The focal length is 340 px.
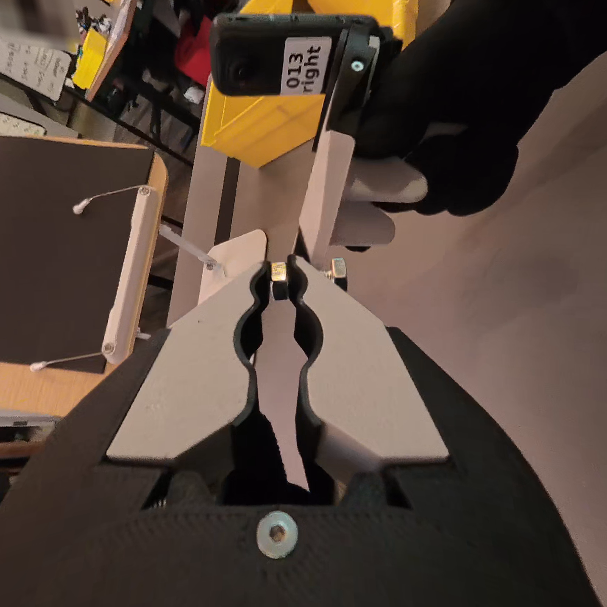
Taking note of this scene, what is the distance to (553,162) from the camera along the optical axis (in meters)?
0.279

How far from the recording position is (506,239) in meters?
0.289

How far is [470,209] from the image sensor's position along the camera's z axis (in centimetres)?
21.3

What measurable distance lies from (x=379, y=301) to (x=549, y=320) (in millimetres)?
138

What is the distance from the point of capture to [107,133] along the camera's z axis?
4.408m

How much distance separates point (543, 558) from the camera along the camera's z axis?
53 mm

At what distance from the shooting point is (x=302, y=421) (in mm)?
75

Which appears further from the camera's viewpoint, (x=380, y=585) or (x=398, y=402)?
(x=398, y=402)

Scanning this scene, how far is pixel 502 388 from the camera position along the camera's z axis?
26.8 cm

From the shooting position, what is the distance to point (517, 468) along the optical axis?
0.213ft

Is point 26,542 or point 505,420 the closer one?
point 26,542

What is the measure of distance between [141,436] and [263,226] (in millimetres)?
478

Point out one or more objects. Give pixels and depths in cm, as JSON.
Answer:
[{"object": "wooden panel", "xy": [1, 385], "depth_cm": 35.5}, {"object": "small metal nut", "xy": [278, 272], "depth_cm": 13.8}]

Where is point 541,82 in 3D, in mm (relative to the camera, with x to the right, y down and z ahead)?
(122, -115, 185)

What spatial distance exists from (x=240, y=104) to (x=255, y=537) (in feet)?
2.055

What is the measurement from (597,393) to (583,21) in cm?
20.9

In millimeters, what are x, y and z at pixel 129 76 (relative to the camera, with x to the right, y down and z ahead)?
(-1127, -1465, 2103)
